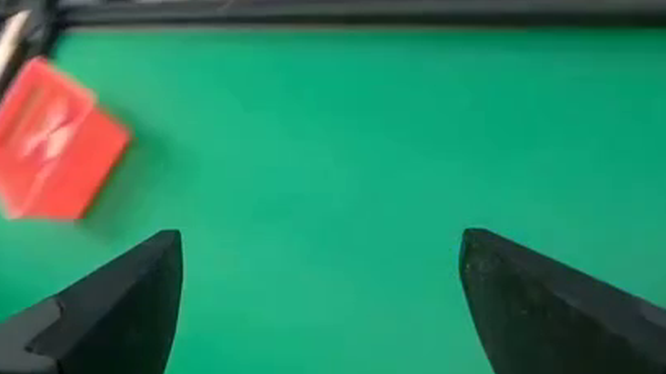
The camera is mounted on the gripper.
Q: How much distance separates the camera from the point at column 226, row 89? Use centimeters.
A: 39.8 cm
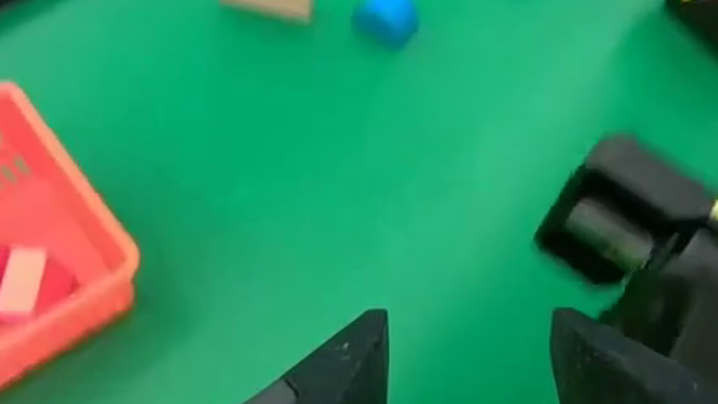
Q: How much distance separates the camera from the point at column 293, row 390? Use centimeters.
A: 6.8 cm
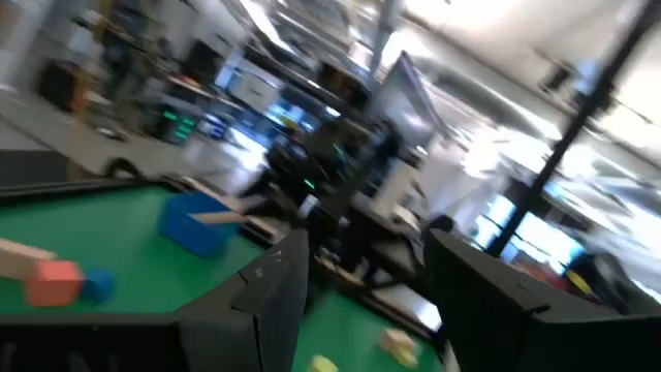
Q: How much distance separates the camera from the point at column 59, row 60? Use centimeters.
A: 327.9 cm
